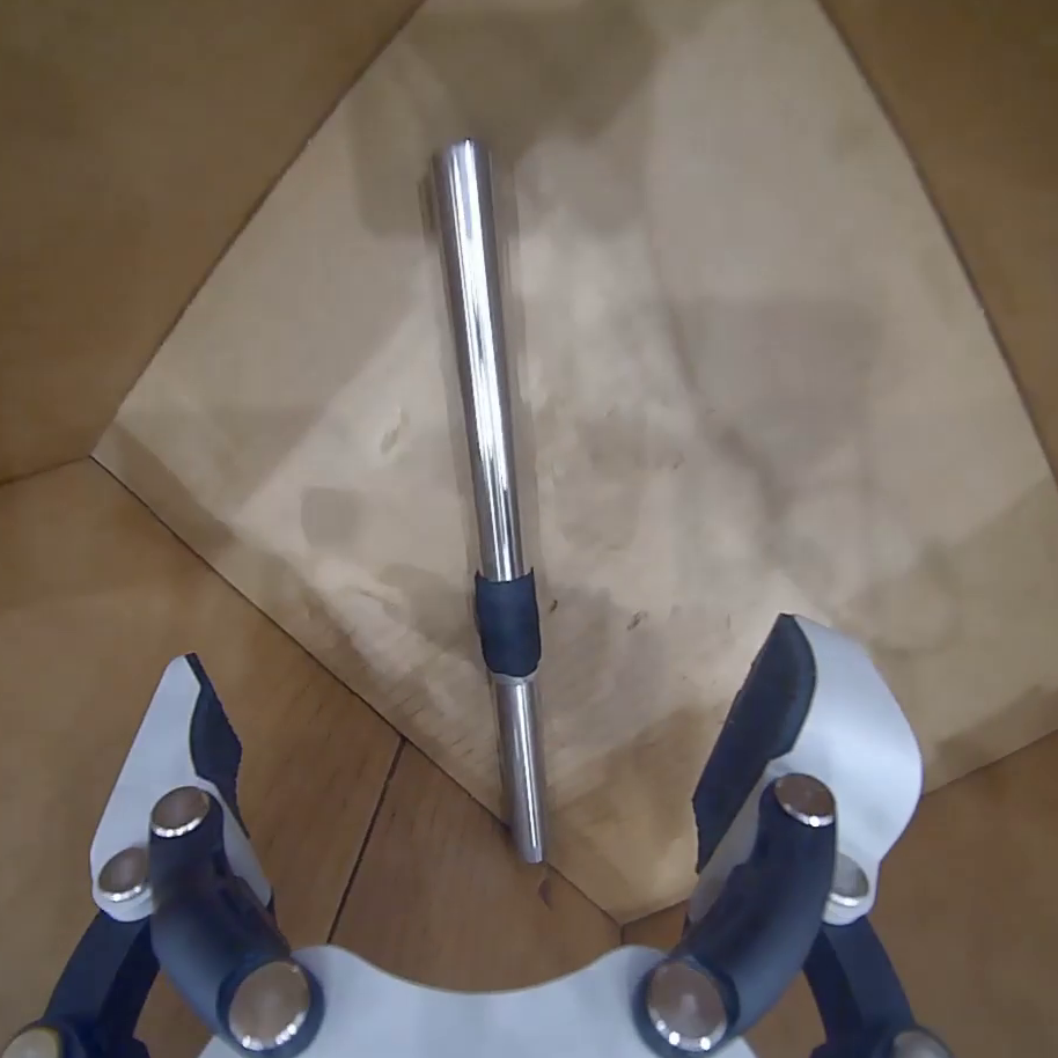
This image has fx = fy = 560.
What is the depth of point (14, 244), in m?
0.090
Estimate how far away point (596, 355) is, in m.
0.152
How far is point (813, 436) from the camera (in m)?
0.156
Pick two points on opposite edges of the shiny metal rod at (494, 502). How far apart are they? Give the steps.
True span ≈ 23.3 cm
Opposite edges: (456, 143), (533, 863)
Apparent span = √((533 - 456)² + (863 - 143)²) = 724 px
